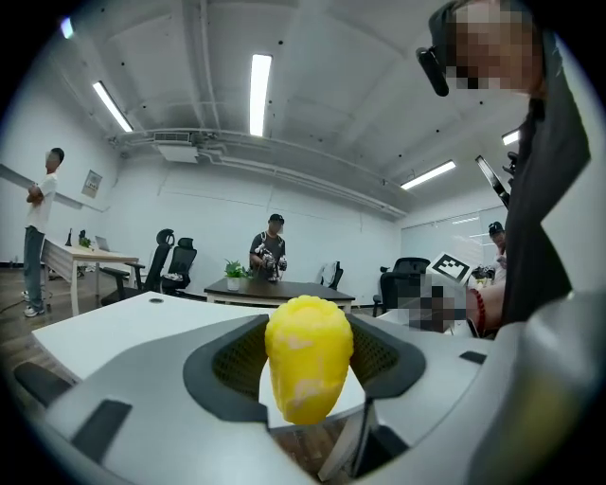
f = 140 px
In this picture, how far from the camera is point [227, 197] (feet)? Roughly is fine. 9
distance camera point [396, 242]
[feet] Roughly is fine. 13
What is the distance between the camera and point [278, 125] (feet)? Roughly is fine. 8
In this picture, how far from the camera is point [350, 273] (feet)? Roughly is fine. 11
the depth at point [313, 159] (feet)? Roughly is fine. 11
